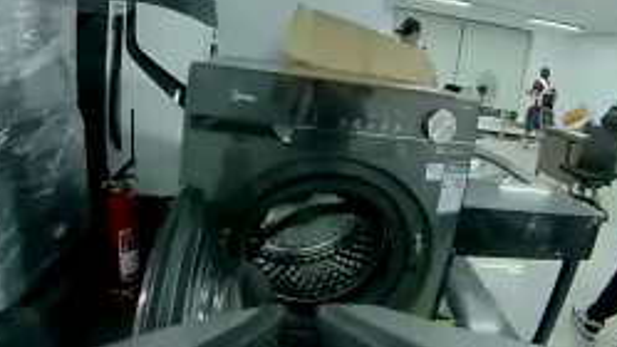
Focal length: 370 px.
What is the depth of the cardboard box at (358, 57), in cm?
134.5
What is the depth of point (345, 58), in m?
1.28
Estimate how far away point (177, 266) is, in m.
0.33
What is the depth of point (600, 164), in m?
3.44
